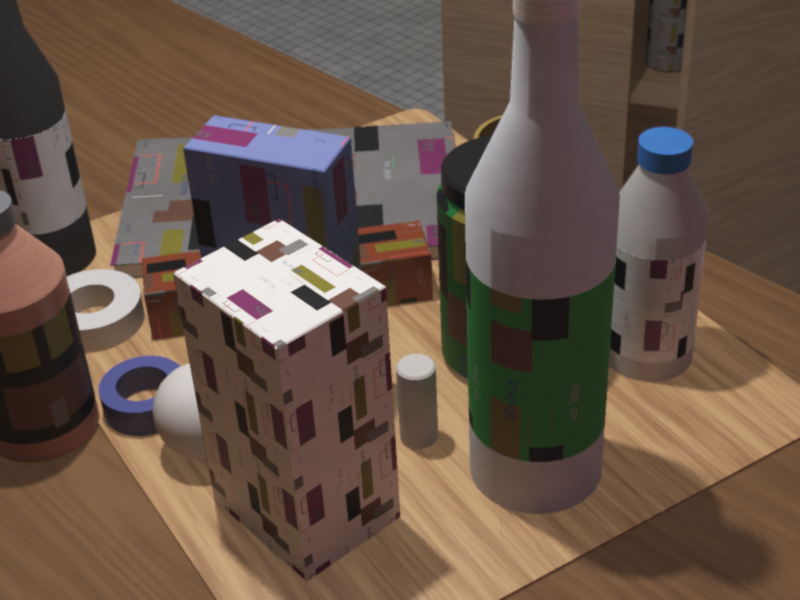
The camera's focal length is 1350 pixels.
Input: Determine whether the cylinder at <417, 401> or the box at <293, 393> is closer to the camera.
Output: The box
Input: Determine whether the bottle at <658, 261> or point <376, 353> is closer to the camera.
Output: Point <376, 353>
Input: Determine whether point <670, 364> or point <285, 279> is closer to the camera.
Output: Point <285, 279>
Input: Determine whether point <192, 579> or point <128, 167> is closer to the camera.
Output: Point <192, 579>
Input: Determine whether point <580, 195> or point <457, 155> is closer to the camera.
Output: Point <580, 195>
